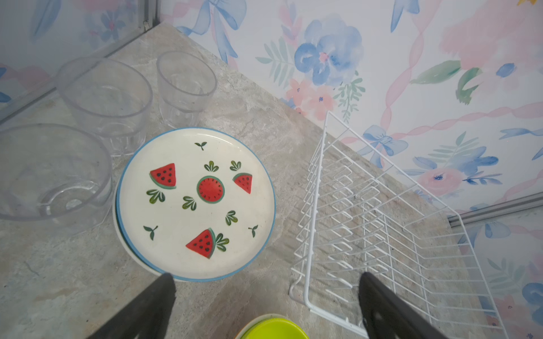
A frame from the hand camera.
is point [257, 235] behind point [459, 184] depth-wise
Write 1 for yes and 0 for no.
0

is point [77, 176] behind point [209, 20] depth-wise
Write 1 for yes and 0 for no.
0

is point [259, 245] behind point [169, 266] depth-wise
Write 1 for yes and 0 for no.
1

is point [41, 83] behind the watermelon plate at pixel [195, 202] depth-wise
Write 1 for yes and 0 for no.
1

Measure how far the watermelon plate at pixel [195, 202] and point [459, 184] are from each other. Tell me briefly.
About 84.8 cm.

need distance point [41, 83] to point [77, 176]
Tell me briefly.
approx 20.1 cm

